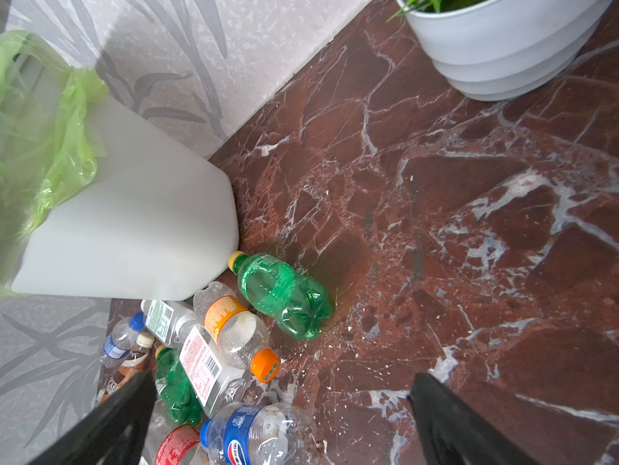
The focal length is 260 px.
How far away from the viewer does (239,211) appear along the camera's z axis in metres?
0.452

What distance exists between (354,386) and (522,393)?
0.418 feet

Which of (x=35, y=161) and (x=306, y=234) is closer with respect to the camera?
(x=35, y=161)

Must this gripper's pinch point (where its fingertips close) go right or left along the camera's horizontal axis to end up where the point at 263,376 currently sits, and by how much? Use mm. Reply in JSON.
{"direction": "left", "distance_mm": 39}

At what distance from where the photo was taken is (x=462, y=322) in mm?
229

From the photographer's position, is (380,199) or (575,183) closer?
(575,183)

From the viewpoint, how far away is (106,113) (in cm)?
28.2

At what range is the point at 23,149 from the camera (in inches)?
7.71

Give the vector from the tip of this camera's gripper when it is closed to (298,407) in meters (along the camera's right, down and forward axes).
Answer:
(-0.001, 0.131, 0.198)

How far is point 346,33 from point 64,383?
996 millimetres

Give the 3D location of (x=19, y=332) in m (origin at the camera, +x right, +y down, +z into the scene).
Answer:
(-0.750, 0.242, 0.589)

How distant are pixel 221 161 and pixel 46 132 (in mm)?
327

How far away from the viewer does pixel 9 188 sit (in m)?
0.188

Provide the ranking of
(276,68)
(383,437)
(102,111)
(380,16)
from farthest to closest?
(276,68) > (380,16) > (102,111) > (383,437)

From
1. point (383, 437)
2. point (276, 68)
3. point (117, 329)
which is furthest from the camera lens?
point (117, 329)

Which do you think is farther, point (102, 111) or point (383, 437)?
point (102, 111)

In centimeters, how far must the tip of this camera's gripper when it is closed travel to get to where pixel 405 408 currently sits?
19.1

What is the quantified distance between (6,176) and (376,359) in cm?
35.2

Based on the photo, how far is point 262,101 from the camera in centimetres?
49.5

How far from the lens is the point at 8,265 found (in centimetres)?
22.3

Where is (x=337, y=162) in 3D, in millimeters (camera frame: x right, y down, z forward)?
(34, -85, 349)

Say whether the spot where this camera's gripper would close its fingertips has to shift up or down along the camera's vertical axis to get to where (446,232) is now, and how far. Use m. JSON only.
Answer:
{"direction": "up", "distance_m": 0.051}

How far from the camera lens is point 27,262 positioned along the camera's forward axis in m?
0.234

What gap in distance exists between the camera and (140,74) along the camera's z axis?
0.435 m

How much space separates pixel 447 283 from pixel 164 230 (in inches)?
12.31

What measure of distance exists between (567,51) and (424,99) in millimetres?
109

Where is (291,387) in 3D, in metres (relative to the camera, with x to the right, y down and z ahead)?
(-0.022, 0.168, 0.301)
